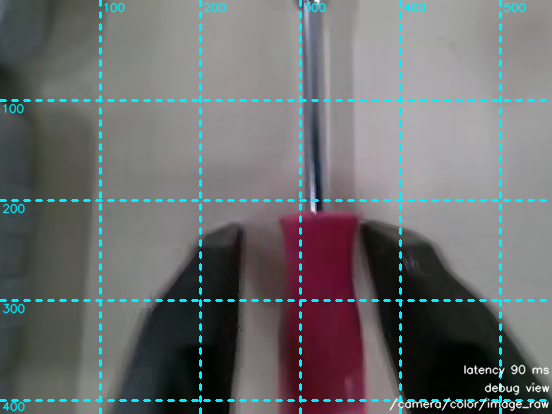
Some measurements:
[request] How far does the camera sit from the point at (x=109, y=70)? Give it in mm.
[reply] 107 millimeters
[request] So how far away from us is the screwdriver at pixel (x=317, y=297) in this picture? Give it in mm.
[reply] 85 millimeters
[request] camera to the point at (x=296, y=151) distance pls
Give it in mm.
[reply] 103 millimeters
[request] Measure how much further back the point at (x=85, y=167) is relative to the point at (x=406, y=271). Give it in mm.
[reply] 32 millimeters
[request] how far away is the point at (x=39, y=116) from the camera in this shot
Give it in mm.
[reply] 104 millimeters
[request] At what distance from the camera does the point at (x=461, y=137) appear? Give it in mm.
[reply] 101 millimeters
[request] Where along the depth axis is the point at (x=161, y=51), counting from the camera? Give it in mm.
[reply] 107 millimeters
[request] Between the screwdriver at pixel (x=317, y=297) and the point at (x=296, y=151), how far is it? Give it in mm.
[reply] 41 millimeters
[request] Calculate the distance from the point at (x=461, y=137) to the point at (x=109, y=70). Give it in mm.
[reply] 103 millimeters
